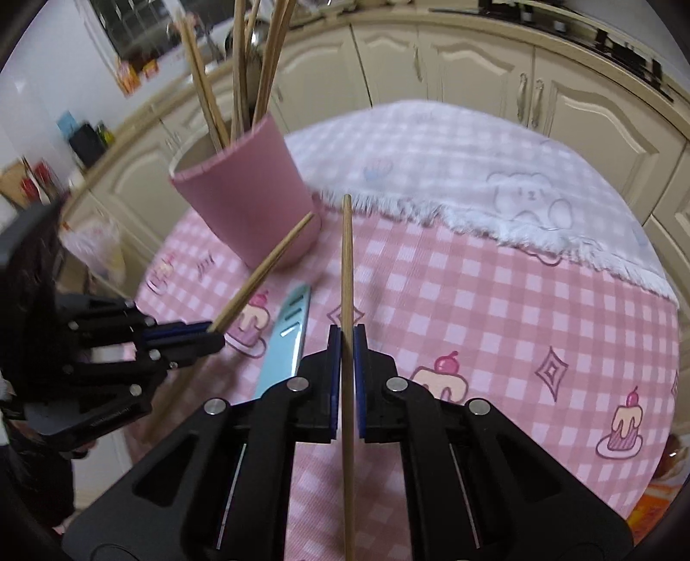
> Distance of the single chopstick at pixel (x=346, y=259) from the lens? No need to be exact.
about 140 mm
> Which of the two, the pink cup at pixel (x=250, y=202) or the white fringed towel at pixel (x=474, y=172), is further from the camera?
the white fringed towel
> What is the distance between the single chopstick at pixel (x=346, y=259) and the pink cup at pixel (x=250, y=202), measured point to point? No need to be exact.
about 73 mm
> Less than 210 mm between the lens and the point at (x=516, y=395)? (Y/N)
Y
